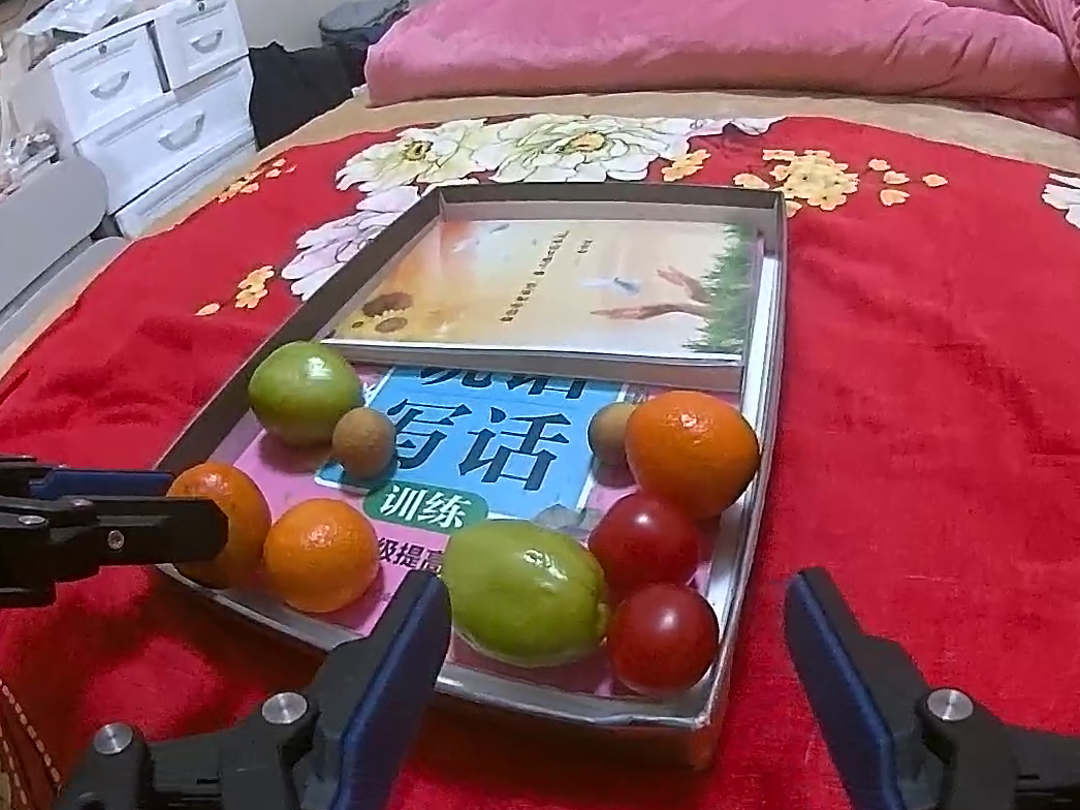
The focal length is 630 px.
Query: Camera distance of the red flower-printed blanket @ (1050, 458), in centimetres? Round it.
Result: 20 centimetres
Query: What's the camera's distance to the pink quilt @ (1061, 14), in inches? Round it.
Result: 19 inches
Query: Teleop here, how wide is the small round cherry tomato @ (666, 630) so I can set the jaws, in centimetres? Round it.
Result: 3 centimetres
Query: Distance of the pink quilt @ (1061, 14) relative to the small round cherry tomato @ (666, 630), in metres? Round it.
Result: 0.78 metres
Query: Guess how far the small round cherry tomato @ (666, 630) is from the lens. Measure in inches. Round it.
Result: 6 inches
